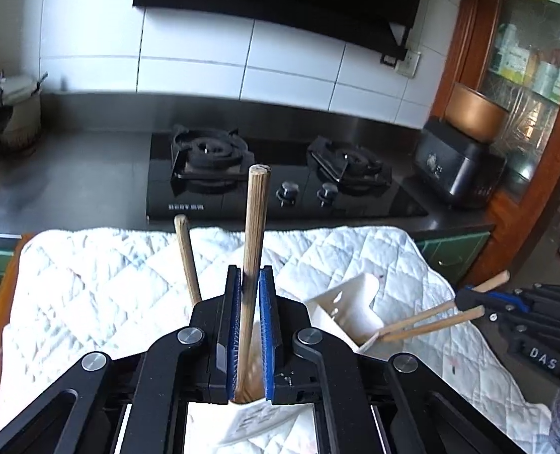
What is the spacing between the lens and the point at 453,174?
884 millimetres

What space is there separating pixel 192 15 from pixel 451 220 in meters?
0.994

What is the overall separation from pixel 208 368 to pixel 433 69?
140.7cm

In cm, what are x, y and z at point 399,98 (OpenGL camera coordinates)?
(50.3, 51.1, -112.9)

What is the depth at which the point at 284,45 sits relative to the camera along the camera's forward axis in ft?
2.849

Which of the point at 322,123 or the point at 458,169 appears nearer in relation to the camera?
the point at 458,169

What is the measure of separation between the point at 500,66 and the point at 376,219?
904mm

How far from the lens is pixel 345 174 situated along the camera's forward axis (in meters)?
0.871

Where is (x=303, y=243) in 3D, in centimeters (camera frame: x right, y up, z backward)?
(4.4, -3.0, -57.1)

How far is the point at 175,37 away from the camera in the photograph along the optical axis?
0.747 metres

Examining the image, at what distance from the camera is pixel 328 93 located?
40.39 inches

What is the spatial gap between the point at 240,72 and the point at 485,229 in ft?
3.275

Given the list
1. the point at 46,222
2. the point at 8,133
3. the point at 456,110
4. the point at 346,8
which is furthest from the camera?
the point at 456,110

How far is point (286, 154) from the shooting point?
939 mm

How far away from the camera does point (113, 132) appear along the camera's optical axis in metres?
0.808

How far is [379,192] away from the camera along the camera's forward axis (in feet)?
2.887

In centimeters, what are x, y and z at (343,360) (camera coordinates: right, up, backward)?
(1.7, -3.5, -7.5)

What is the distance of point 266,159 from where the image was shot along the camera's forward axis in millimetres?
879

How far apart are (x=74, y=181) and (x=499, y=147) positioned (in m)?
1.432

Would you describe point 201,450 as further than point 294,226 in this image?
No

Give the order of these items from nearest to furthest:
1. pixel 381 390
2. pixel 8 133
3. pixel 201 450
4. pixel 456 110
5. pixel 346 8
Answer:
pixel 381 390 → pixel 201 450 → pixel 8 133 → pixel 346 8 → pixel 456 110

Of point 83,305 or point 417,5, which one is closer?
point 83,305

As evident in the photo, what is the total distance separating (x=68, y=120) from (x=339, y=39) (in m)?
0.898
